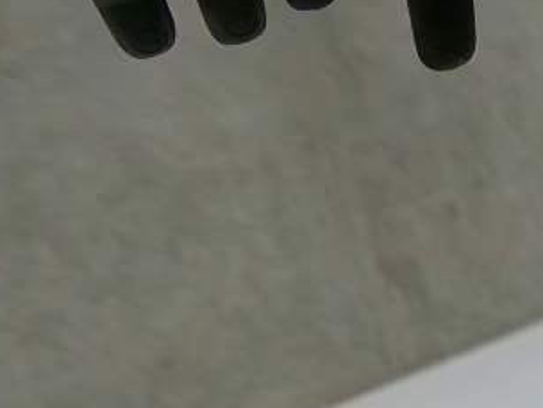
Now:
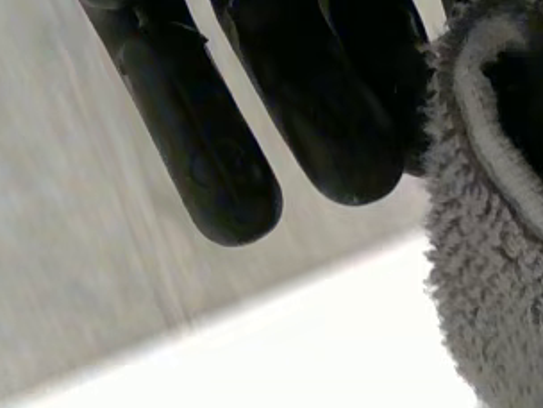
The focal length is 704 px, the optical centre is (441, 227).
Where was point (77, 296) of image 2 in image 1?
[324, 347]
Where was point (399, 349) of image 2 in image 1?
out of view
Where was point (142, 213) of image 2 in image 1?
[374, 282]
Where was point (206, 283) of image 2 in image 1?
[419, 339]
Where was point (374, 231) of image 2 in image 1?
out of view
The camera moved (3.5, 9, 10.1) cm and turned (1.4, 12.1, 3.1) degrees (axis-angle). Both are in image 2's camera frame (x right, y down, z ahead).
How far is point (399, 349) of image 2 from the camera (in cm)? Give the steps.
In image 1: out of view, so can't triangulate
Depth by eye ≈ 49.1 cm
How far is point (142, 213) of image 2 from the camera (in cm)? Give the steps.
In image 1: (374, 282)
Lens distortion: small
Corrected for the turn = (374, 282) rotated by (-1.4, -12.1, -3.1) degrees = (222, 310)
Shift in y = 310 − 213 = 97 px
Pixels from centre = 310 − 227 = 83 px
Depth = (focal length × move down − pixels from centre × move ahead) / shift = (704 × 9 − 83 × 10.1) / 97 = (6336 − 838.3) / 97 = 5497.7 / 97 = 56.7 cm
